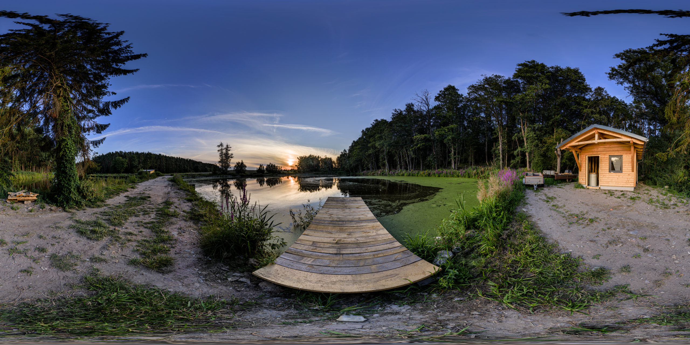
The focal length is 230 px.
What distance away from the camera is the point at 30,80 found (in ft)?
21.2

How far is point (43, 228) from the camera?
175 inches

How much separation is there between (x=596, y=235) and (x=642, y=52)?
4.85 m

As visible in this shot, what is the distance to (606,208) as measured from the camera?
21.1 ft

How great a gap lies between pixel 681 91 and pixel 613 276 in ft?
21.0

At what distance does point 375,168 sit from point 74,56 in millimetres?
43247

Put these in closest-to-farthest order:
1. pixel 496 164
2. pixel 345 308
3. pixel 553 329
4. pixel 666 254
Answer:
pixel 553 329 → pixel 345 308 → pixel 666 254 → pixel 496 164

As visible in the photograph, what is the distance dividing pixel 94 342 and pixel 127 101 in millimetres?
11624

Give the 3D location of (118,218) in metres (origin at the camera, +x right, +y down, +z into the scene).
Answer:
(-5.61, 1.14, 5.61)

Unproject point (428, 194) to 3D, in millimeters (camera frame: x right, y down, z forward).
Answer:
(4081, 1084, 11023)

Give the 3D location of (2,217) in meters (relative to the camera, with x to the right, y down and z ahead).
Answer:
(-7.13, 0.94, 4.70)

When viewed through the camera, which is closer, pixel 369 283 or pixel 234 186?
pixel 369 283

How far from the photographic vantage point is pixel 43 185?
8234 millimetres

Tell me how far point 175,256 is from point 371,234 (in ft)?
12.5

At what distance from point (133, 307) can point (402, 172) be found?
30.8 m

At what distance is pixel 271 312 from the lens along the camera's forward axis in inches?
104

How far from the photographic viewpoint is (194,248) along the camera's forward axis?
4.70 metres

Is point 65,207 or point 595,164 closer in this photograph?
point 65,207

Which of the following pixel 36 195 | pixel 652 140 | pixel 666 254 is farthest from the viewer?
pixel 652 140

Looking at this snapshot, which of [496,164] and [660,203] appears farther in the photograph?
[496,164]

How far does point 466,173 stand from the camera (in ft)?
70.4

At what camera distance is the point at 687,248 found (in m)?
3.90

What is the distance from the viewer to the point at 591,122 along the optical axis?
1984 centimetres
